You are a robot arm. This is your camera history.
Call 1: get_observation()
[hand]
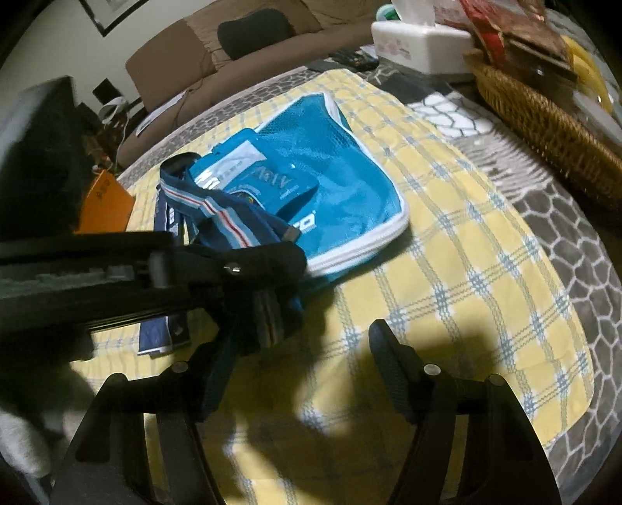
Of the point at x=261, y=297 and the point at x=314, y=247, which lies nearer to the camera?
The point at x=261, y=297.

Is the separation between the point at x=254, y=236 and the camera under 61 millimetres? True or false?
False.

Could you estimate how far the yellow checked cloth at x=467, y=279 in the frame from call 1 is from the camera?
About 122 millimetres.

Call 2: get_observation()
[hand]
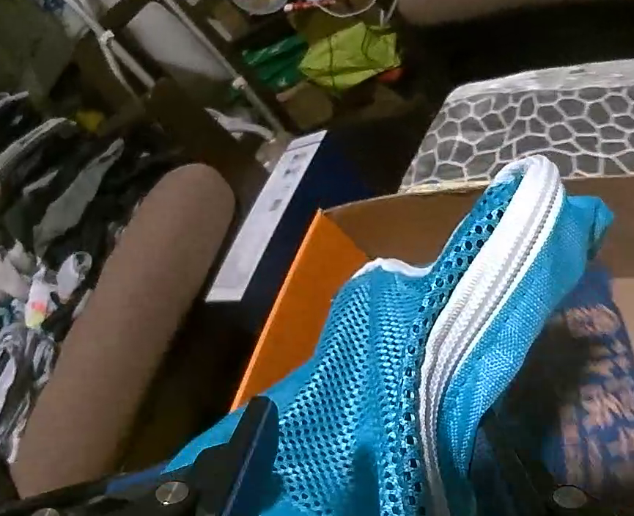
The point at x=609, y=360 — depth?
About 195 millimetres.

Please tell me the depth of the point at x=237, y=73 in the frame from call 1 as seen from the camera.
About 763 millimetres.

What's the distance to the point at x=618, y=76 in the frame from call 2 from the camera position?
About 358 millimetres.

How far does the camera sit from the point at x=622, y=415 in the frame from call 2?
About 170 millimetres.

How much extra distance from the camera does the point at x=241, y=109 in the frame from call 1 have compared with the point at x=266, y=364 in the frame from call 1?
About 256 millimetres.

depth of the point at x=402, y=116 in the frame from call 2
About 1289 millimetres.

